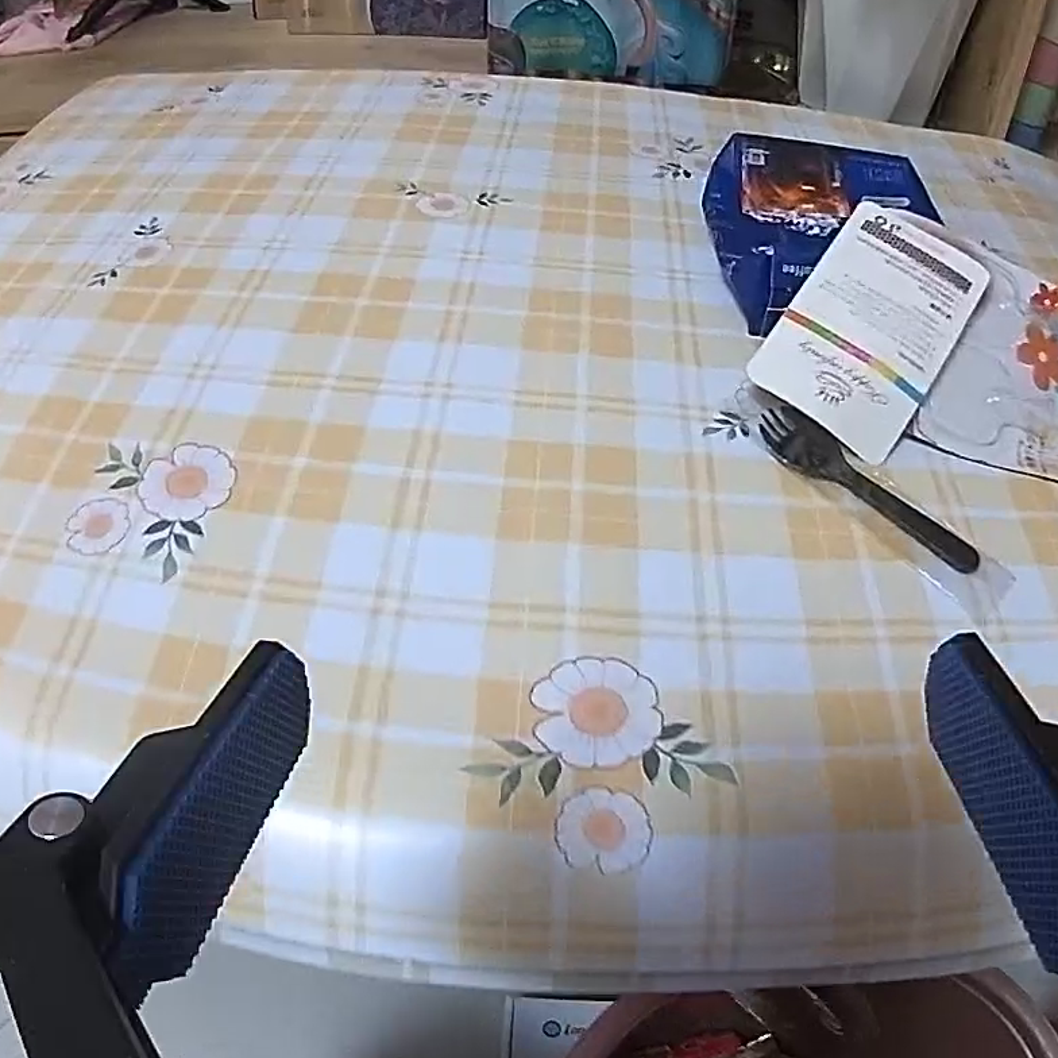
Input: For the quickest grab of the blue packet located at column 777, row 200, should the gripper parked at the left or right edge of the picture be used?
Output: right
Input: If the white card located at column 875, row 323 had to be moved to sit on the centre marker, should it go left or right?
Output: left
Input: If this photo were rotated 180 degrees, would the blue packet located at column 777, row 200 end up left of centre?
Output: yes
